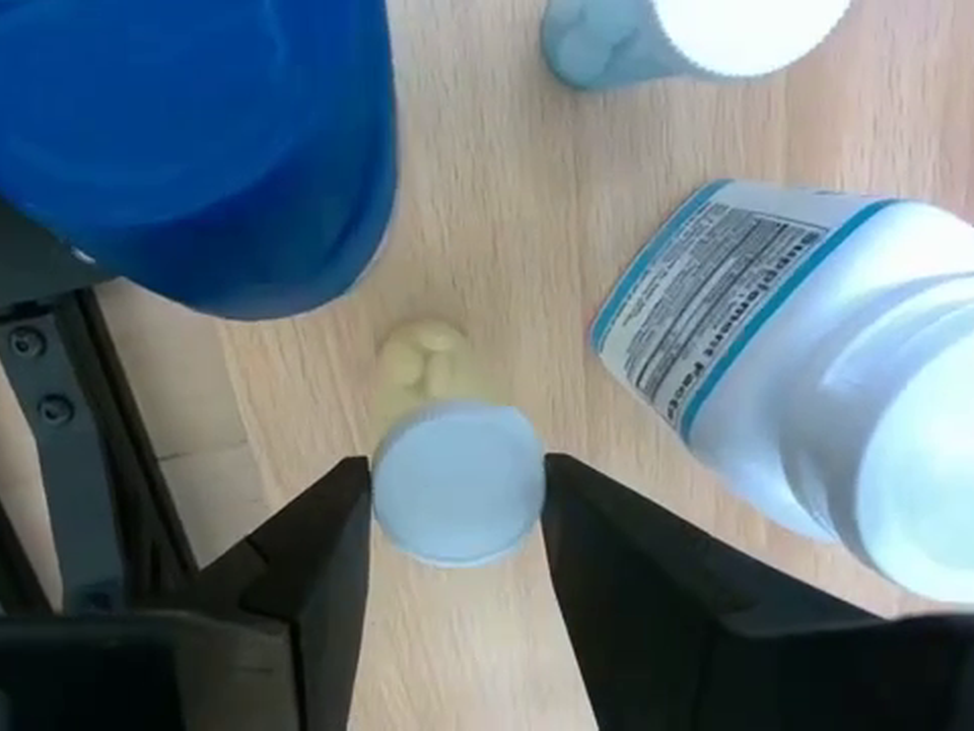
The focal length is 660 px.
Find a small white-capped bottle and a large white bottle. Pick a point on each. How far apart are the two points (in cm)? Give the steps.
Small white-capped bottle: pixel (453, 474), depth ≈ 10.0 cm
Large white bottle: pixel (845, 366), depth ≈ 8.4 cm
Gap in the image plane ≈ 5.2 cm
Depth gap = 10.0 - 8.4 = 1.6 cm
Distance = sqrt(gap in the image plane^2 + depth gap^2) = sqrt(5.2^2 + 1.6^2) = 5.4 cm
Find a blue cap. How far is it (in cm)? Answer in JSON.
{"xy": [177, 133], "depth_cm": 5.8}
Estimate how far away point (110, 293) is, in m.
0.196
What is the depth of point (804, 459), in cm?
8.8
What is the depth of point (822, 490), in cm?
8.5
